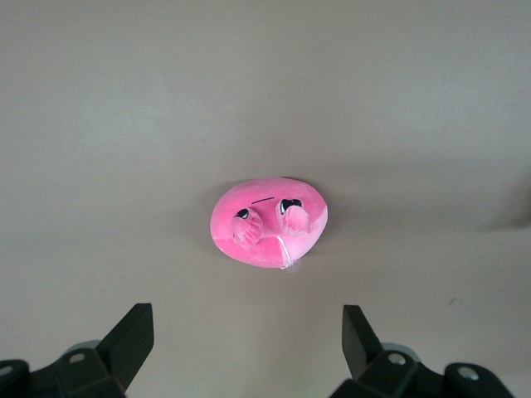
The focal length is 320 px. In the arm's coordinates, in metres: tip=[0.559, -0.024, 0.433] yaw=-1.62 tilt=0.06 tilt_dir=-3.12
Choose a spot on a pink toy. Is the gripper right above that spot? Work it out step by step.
Pink toy: at (268, 221)
Going straight down, the gripper lands at: (259, 218)
Error right in the picture ≈ 0.011 m
Error up in the picture ≈ -0.007 m
Picture right, in the arm's axes = (cos(yaw), sin(yaw)) = (cos(-1.62), sin(-1.62)) = (-0.049, -0.999)
Picture up, in the arm's axes = (-sin(yaw), cos(yaw)) = (0.999, -0.049)
Move = error right * picture right + error up * picture up = 0.011 * (-0.049, -0.999) + (-0.007) * (0.999, -0.049) = (-0.008, -0.011) m
Target = tip + move = (0.559, -0.024) + (-0.008, -0.011) = (0.551, -0.035) m
Distance to move = sqrt((-0.008)^2 + (-0.011)^2) = 0.014 m
Lined up (within 0.02 m)? 0.014 < 0.02, so yes
